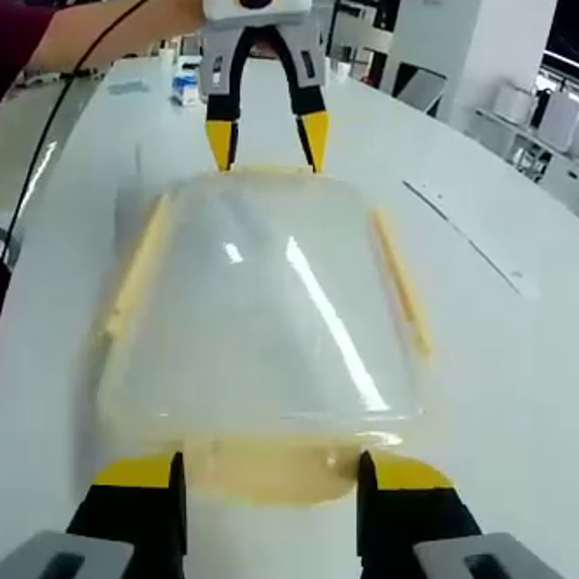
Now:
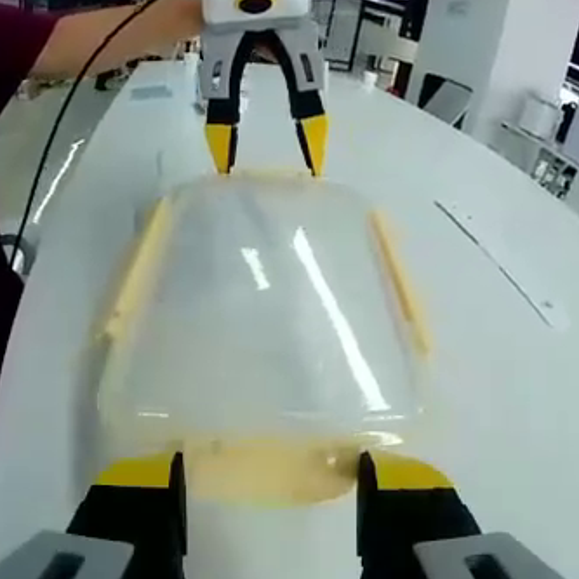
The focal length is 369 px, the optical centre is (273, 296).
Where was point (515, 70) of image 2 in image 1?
[490, 59]
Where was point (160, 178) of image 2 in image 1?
[140, 173]
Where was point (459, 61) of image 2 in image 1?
[434, 51]
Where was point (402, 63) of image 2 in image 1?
[377, 53]
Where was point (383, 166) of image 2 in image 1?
[355, 153]
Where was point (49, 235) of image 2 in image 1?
[34, 231]
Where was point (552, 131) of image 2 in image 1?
[526, 116]
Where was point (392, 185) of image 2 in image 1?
[363, 171]
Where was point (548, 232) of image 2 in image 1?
[520, 212]
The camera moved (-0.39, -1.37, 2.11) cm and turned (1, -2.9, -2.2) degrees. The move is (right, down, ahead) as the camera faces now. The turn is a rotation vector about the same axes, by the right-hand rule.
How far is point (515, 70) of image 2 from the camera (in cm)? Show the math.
Match in image 1: (490, 59)
Lens distortion: too large to triangulate
Depth ≈ 213.7 cm
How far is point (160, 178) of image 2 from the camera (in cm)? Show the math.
Match in image 1: (140, 173)
Lens distortion: too large to triangulate
Depth ≈ 50.0 cm
